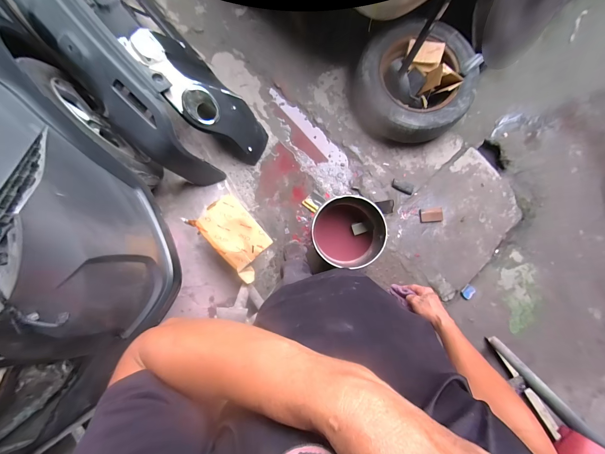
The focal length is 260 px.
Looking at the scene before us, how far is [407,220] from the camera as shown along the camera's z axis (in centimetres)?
136.5

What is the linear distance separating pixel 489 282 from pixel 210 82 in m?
1.759

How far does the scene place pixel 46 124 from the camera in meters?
0.759

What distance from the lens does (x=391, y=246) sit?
1360 mm

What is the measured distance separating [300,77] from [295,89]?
6.9cm

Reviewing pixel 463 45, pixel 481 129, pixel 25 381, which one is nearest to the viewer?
pixel 25 381

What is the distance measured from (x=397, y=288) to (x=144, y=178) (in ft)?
3.583

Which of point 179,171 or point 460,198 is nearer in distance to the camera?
point 179,171

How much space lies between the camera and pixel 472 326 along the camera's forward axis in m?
1.362

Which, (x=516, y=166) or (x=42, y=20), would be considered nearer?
(x=42, y=20)

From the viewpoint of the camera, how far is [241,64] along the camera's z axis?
144.0 centimetres

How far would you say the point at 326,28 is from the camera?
4.578 feet

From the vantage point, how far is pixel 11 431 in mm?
965

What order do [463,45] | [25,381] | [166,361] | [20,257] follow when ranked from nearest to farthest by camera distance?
[166,361] < [20,257] < [25,381] < [463,45]

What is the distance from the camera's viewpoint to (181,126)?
1408 mm

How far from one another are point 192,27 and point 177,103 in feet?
2.260

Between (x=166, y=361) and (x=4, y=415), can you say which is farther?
(x=4, y=415)

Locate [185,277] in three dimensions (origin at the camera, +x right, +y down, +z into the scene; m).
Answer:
(-0.644, 0.279, 1.409)

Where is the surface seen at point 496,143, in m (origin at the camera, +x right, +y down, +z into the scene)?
(1.087, -0.468, 1.437)

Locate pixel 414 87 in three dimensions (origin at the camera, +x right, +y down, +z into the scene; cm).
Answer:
(57.0, -70.9, 130.5)

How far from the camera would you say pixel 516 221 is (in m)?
1.342

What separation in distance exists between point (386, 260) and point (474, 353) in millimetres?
891

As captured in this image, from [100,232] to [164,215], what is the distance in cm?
62.3
